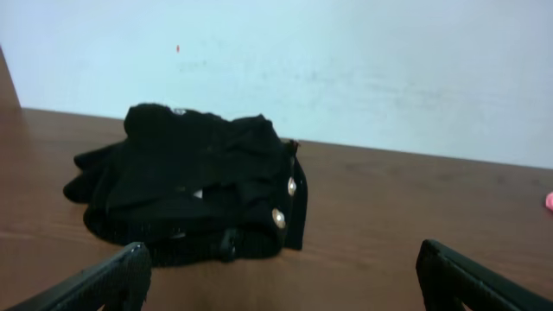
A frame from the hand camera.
the garment longest visible dimension: 33.1 centimeters
